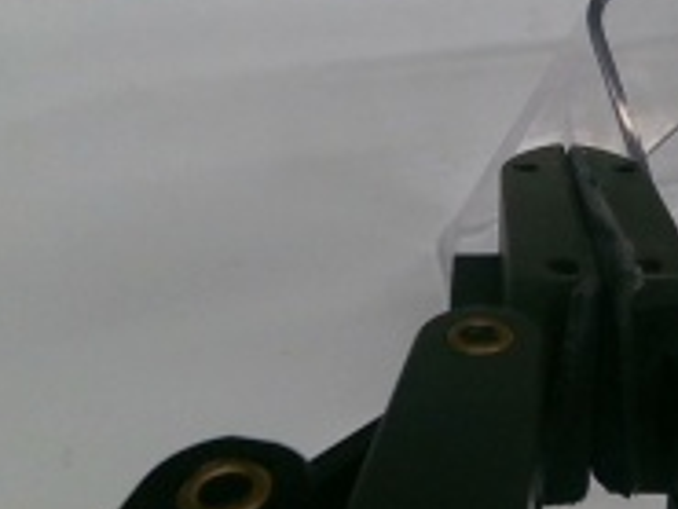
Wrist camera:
[INFO] the point at x=393, y=452 depth estimate: 2.5 inches.
[INFO] the point at x=12, y=466 camera range: 6.8 inches.
[INFO] viewer distance to the point at x=192, y=283: 7.3 inches.
[INFO] depth of the point at x=500, y=463: 2.4 inches.
[INFO] depth offset the point at x=478, y=20 relative to the point at x=518, y=349: 5.4 inches.
[INFO] the point at x=379, y=397 camera distance: 7.1 inches.
